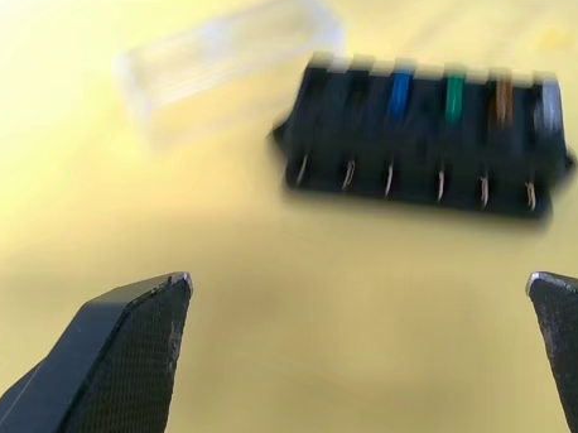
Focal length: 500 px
How far away from the viewer does the spot at pixel (x=436, y=120) sit? No need to be exact. Reply in plain English.
The camera sees the spot at pixel (x=436, y=120) at a depth of 166 mm.
The spot at pixel (x=465, y=77) — depth? No need to be exact. Reply in plain English.
Along the camera's viewing axis, the spot at pixel (x=465, y=77) is 175 mm out.
depth check: the spot at pixel (x=111, y=394) beyond the spot at pixel (x=463, y=97)? Yes or no?
No.
Estimate the true distance between the spot at pixel (x=548, y=152) and the spot at pixel (x=485, y=216). No need to be exact. Reply in plain English.
The spot at pixel (x=548, y=152) and the spot at pixel (x=485, y=216) sit about 32 mm from each other.
